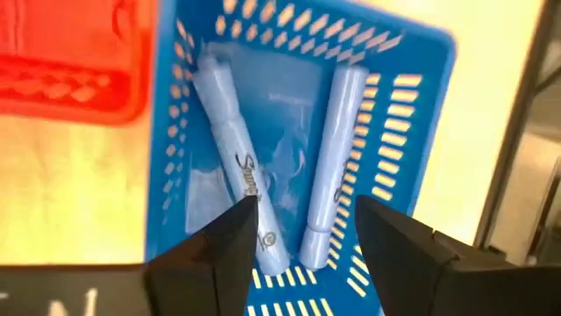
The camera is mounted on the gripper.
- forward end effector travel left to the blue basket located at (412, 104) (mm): 34
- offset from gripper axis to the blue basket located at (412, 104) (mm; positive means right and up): [49, 35]
